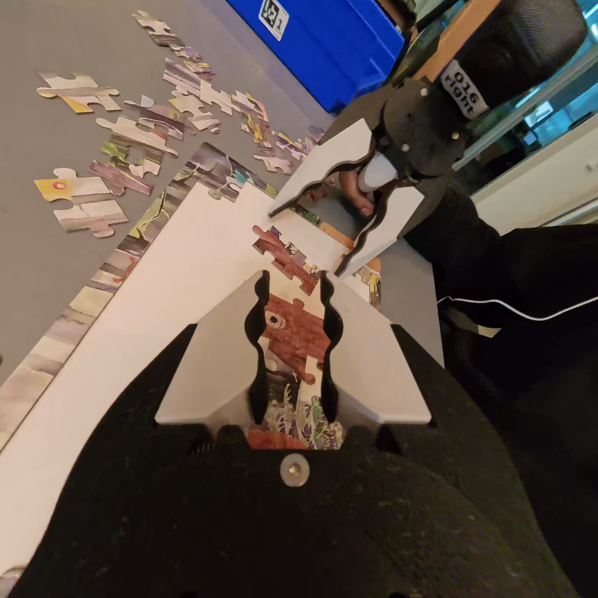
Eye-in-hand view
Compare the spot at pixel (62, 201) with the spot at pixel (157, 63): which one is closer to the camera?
The spot at pixel (62, 201).

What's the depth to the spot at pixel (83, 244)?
It's roughly 13.7 cm from the lens.

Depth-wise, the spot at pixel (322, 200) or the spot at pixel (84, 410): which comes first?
The spot at pixel (84, 410) is nearer the lens.

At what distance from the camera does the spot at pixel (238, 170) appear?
It's about 22.8 cm away.

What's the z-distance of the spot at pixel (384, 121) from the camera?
Estimated at 19.0 cm.

